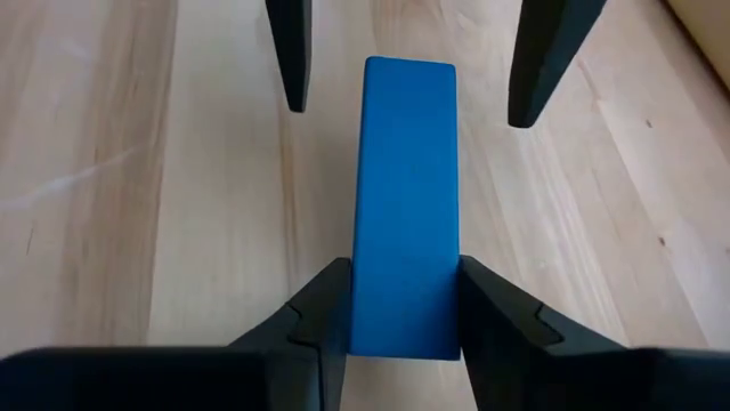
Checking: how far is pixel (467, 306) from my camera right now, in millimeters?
About 91 mm.

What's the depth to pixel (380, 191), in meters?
It's roughly 0.104 m from the lens.

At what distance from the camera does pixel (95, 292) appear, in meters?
I'd estimate 0.111 m.

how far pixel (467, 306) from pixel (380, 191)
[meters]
Close to 0.038 m.

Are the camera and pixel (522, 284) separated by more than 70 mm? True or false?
true

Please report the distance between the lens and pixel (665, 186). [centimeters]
About 21.1 cm.

